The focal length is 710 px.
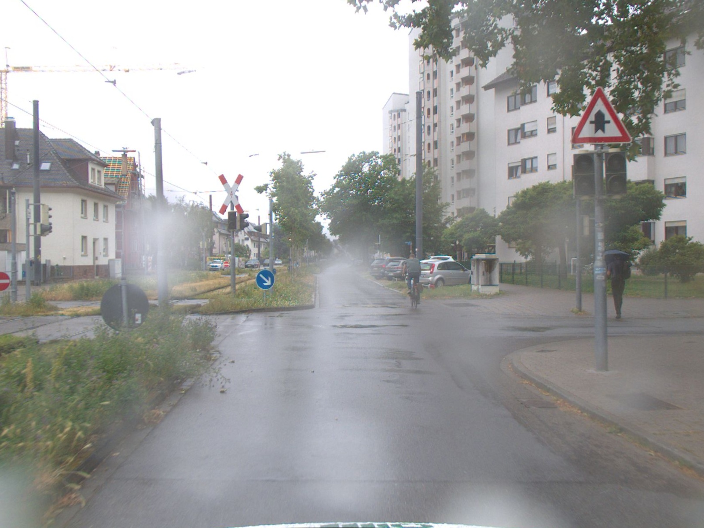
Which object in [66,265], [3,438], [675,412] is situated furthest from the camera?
[66,265]

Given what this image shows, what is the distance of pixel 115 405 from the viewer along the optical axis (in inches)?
233

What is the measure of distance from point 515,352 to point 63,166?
50059 mm

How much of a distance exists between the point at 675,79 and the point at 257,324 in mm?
13863

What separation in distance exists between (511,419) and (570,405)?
1089 millimetres

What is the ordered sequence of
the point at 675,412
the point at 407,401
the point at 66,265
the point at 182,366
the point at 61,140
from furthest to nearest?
the point at 61,140 → the point at 66,265 → the point at 182,366 → the point at 407,401 → the point at 675,412

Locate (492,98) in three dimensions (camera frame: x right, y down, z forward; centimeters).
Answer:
(195, -218, 988)

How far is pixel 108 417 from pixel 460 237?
199 ft

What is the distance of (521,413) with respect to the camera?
24.2 feet

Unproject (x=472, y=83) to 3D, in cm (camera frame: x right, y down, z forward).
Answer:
(166, -236, 977)

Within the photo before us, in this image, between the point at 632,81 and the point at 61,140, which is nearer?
the point at 632,81

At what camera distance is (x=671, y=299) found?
2400 centimetres

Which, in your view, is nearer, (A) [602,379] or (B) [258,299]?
(A) [602,379]

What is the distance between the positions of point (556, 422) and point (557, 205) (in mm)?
25795

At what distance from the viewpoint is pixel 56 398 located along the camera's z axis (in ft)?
16.5

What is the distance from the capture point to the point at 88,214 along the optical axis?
184 feet

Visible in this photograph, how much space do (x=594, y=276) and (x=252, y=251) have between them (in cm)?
1763

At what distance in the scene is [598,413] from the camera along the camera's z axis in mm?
7387

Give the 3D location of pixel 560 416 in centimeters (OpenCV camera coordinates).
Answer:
(214, 149, 737)

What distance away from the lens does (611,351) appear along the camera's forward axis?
11.6m

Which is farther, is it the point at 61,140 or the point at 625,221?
the point at 61,140

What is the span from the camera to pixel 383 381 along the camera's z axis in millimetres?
9117

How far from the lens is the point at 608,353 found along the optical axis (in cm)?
1117
